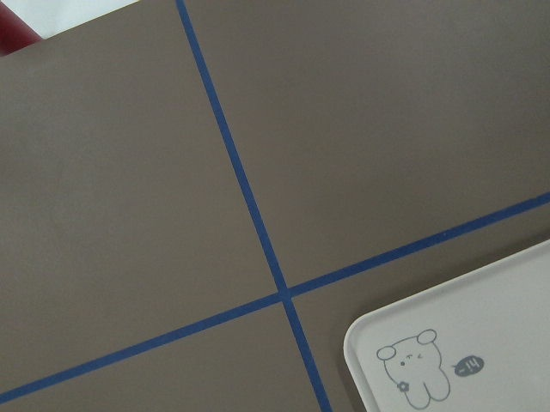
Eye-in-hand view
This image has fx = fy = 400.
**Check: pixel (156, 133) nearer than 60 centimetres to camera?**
Yes.

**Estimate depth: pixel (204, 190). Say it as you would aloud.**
Forty-four centimetres.

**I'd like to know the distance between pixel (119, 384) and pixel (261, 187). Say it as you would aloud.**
Twenty-five centimetres.

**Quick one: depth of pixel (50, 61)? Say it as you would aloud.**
Forty-nine centimetres.

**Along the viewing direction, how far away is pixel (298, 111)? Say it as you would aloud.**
Forty-four centimetres.

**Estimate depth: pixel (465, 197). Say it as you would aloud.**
Forty centimetres.

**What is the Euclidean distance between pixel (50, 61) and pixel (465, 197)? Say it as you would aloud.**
Fifty-one centimetres.

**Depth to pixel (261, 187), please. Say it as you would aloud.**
Forty-three centimetres.

